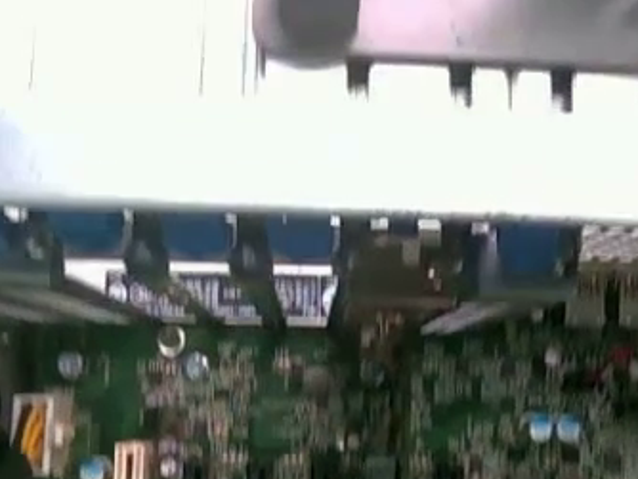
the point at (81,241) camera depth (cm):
14.2
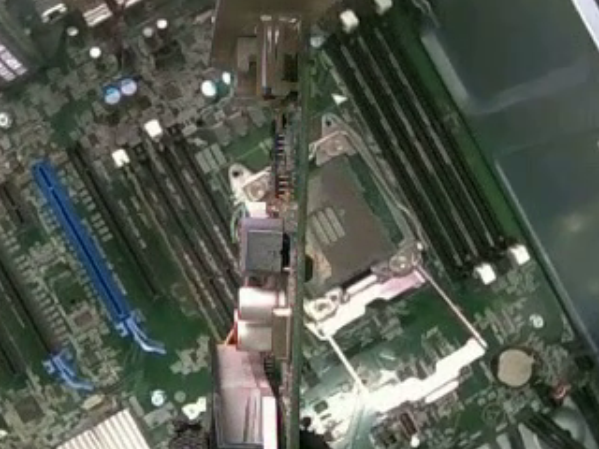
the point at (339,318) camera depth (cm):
38.0
